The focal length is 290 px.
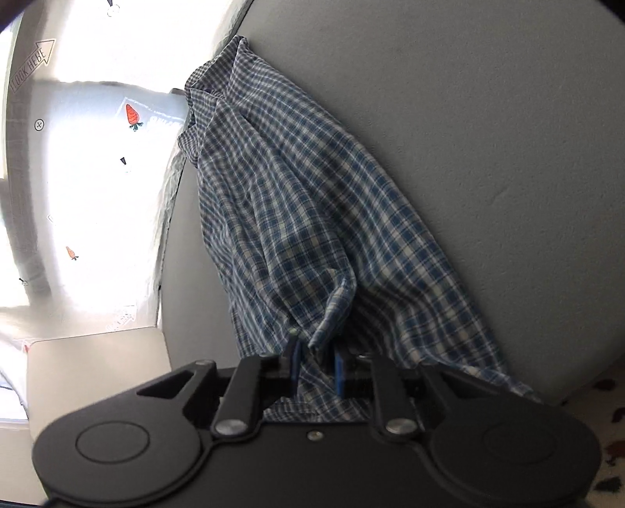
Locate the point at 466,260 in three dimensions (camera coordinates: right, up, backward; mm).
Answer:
(67, 5, -122)

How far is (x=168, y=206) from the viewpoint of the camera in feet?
2.37

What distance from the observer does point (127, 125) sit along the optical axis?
48.8cm

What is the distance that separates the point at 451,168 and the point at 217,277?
1.110 feet

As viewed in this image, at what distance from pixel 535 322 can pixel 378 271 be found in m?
0.08

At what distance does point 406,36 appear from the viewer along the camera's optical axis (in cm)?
13.8

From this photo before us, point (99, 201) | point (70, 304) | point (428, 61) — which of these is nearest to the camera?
point (428, 61)

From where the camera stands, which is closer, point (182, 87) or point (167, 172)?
point (182, 87)

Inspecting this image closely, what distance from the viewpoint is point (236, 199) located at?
0.753ft

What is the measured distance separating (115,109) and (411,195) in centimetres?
65.2

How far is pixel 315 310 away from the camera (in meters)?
0.15

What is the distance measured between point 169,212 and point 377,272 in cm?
76.1

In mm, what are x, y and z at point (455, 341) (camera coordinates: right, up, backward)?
(57, -30, -111)

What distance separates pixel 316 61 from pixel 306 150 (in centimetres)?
11.4

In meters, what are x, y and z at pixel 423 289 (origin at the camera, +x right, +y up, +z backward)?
(0.046, -0.008, -0.122)

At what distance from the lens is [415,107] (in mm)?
141

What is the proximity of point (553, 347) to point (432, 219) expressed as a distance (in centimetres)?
8.4

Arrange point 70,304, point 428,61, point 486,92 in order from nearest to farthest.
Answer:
point 486,92 → point 428,61 → point 70,304

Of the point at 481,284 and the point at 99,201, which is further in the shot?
the point at 99,201

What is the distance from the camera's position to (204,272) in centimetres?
44.1

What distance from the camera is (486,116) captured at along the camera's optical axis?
108 mm

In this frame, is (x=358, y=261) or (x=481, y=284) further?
(x=358, y=261)

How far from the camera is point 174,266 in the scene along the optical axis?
681 millimetres
